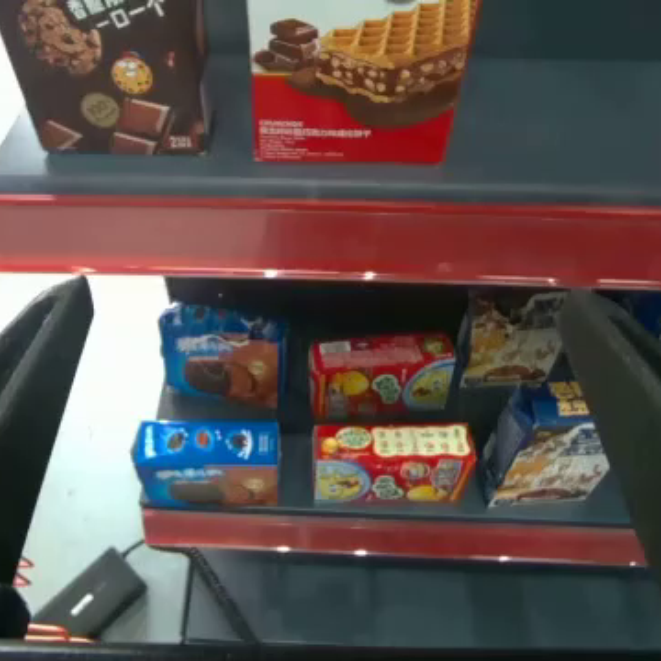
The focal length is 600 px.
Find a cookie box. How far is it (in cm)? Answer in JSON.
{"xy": [103, 67], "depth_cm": 25.4}
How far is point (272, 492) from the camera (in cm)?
54.6
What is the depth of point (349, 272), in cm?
28.7
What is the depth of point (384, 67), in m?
0.253
